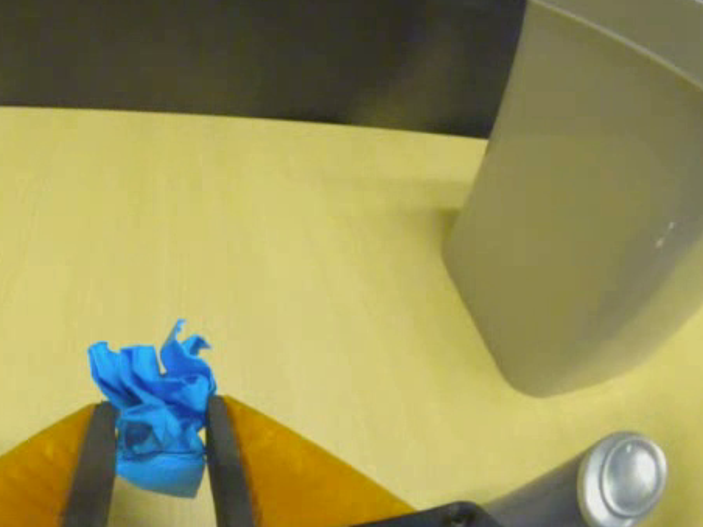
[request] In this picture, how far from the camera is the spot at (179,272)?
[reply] 15.0 inches
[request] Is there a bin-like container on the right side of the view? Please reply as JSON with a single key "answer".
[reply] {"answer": "yes"}
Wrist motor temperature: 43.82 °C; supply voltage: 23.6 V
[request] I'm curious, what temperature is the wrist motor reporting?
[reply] 43.82 °C
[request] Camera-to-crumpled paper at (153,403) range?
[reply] 5.9 inches
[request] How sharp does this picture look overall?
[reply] Slightly blurry and grainy
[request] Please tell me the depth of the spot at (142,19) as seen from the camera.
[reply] 16.9 inches
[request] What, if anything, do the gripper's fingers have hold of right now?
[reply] A crumpled piece of blue paper
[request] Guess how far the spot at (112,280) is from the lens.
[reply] 13.8 inches
